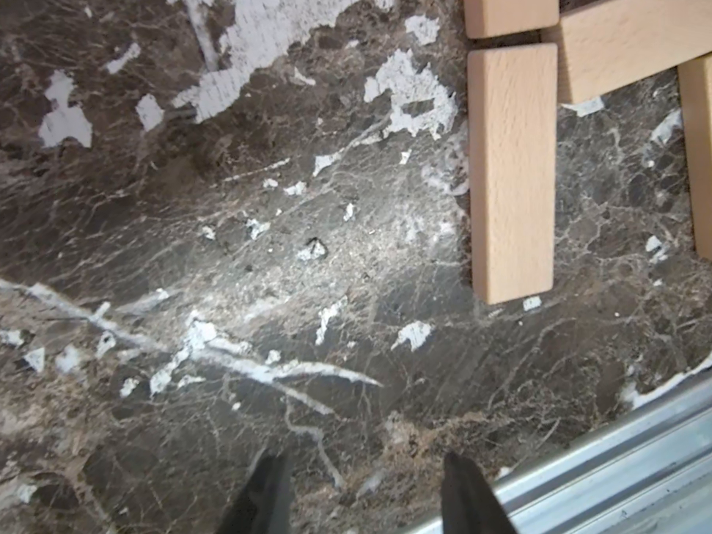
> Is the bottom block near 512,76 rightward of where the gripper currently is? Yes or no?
Yes.
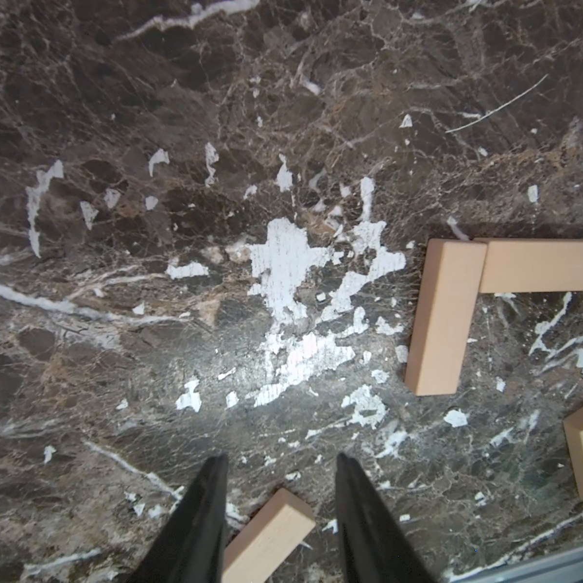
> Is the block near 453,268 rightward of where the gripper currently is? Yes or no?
Yes.
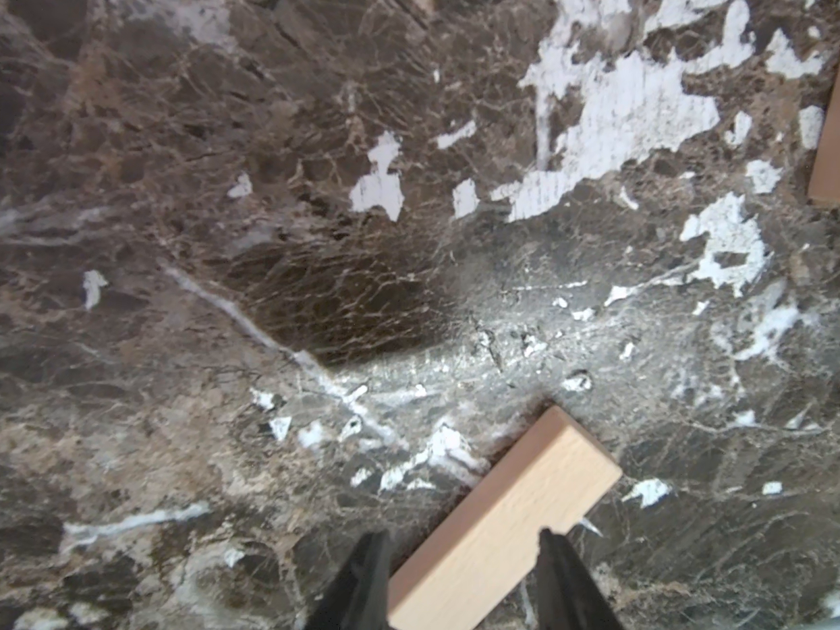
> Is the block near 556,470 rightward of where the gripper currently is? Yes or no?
Yes.
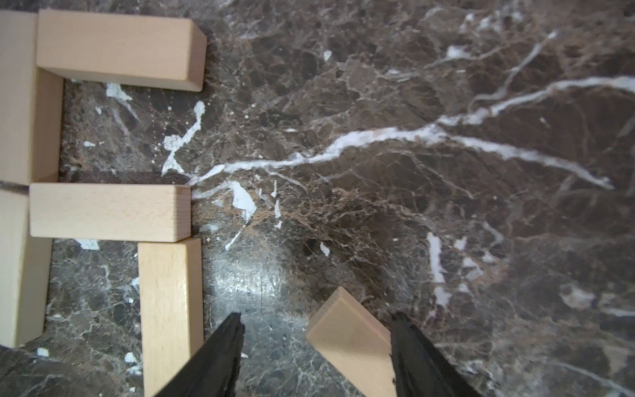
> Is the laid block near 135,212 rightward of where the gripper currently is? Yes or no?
No.
